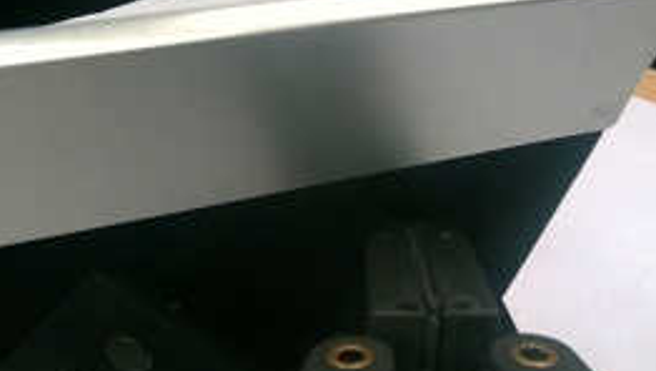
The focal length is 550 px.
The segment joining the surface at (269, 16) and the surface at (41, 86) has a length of 0.033 meters.
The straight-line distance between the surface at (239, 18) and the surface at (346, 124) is 0.027 meters.
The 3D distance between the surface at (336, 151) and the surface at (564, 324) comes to 0.152 meters.
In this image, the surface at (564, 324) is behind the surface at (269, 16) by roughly 0.125 meters.
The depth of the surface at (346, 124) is 0.101 meters.
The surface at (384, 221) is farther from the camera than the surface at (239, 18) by 0.024 meters.
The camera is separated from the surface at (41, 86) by 0.076 meters.
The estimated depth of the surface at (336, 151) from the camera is 0.106 meters.
